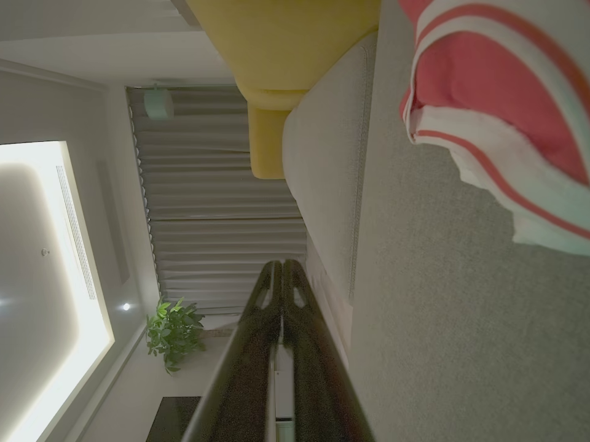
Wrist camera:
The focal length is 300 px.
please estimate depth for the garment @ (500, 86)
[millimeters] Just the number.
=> 106
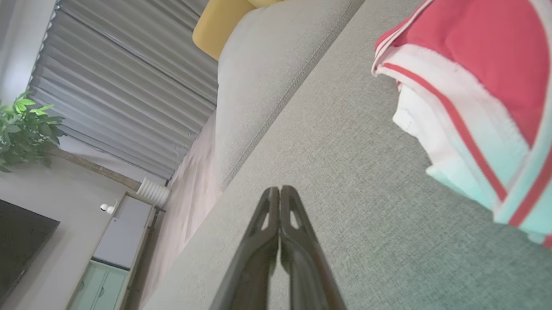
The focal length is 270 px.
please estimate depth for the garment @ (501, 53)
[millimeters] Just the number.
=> 103
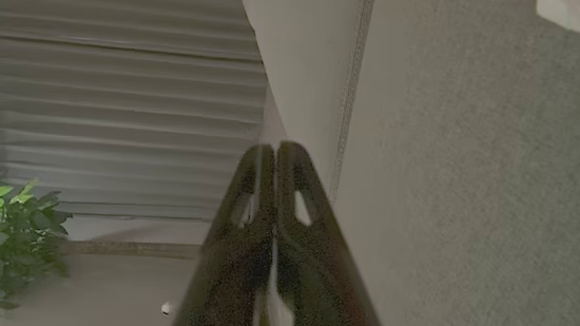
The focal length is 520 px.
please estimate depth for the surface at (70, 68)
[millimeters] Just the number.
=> 3641
